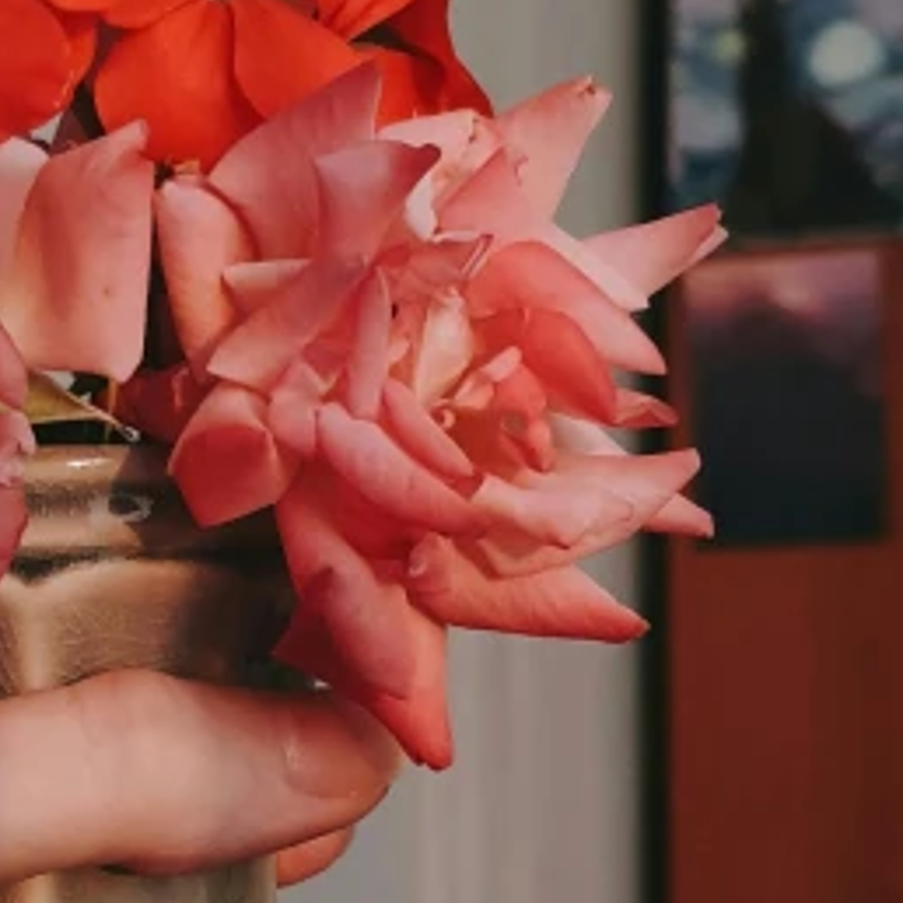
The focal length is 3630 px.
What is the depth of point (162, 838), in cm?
38.1
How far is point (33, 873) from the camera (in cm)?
38.3
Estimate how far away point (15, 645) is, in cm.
38.2
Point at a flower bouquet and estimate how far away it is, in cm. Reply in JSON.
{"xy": [22, 327], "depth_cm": 36.9}
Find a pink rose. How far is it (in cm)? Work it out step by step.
Pixel: (418, 383)
Endpoints: (362, 68), (446, 761)
Size in the image = √((446 − 362)² + (761 − 68)²) = 698 px
True size ≈ 7.0 cm
Depth = focal length × true size / size in the image = 3630 × 7.0 / 698 = 36.4 cm
